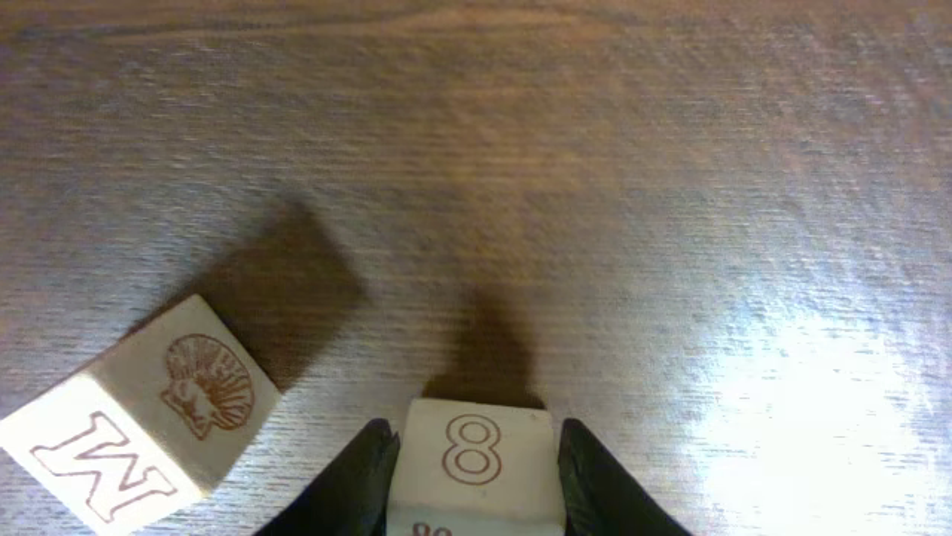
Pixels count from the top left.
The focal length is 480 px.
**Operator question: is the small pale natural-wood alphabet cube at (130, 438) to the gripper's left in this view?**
yes

